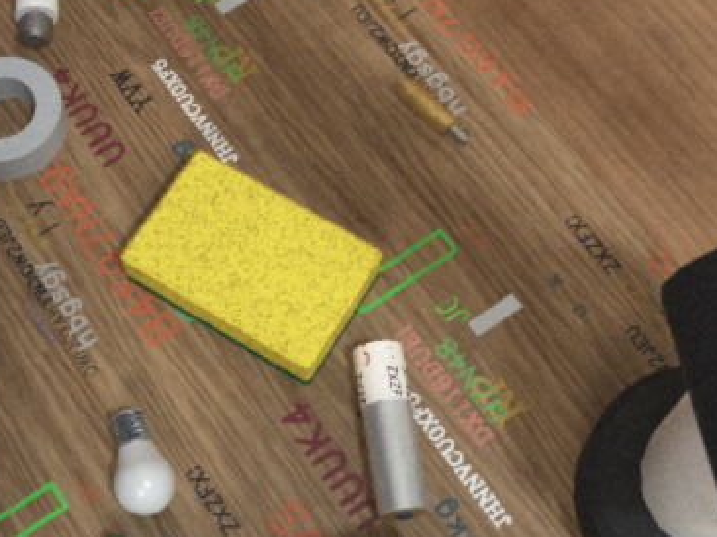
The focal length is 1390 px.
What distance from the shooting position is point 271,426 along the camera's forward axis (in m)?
0.589

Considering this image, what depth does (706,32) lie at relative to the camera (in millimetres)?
1535

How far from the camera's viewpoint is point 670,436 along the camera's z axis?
1.657 feet

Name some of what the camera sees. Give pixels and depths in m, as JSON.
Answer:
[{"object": "sponge", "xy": [253, 265], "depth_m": 0.588}, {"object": "plug", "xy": [431, 110], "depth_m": 0.637}]

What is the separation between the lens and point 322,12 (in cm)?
66.8

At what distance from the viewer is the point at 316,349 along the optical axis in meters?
0.575

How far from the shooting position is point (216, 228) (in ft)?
1.949

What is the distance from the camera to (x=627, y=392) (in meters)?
0.565
